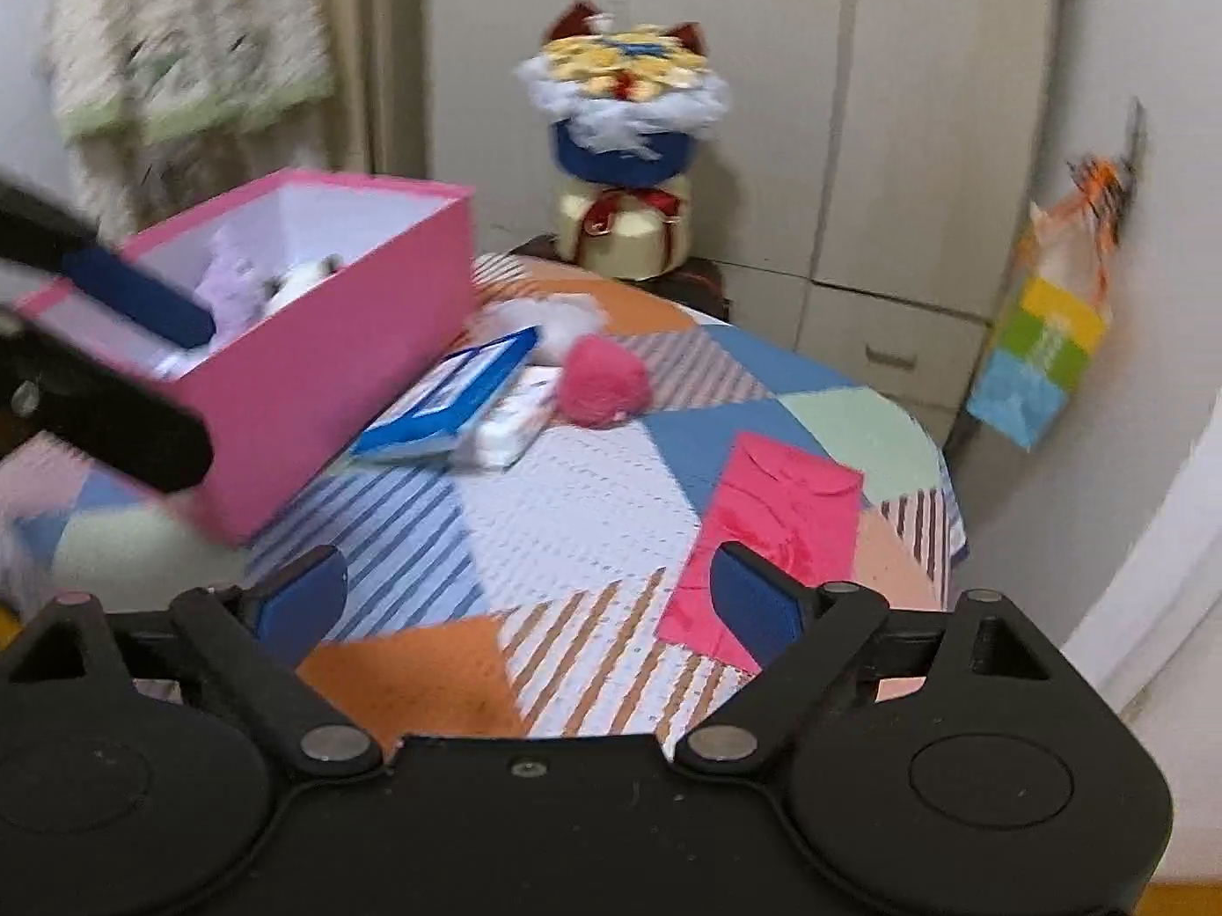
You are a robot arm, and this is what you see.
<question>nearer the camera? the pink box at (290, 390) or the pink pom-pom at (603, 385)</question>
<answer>The pink box sits closer.</answer>
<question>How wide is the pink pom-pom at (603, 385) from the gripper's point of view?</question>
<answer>Just about 5.9 centimetres.</answer>
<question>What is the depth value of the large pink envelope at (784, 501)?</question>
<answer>36.6 centimetres.</answer>
